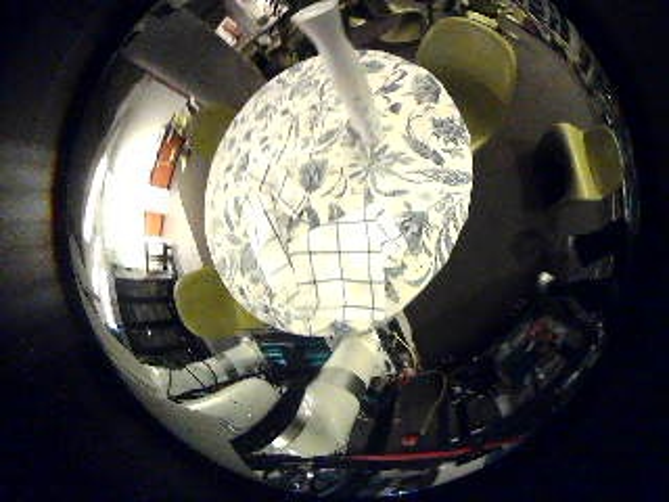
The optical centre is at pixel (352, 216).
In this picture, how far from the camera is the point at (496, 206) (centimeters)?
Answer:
83.6 centimeters
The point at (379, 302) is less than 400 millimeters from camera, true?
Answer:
yes
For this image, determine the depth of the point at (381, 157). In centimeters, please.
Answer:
30.7 centimeters
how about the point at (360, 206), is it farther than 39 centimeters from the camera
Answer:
no
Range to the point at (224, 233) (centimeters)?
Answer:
42.7 centimeters
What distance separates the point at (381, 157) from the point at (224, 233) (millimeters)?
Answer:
534 millimeters
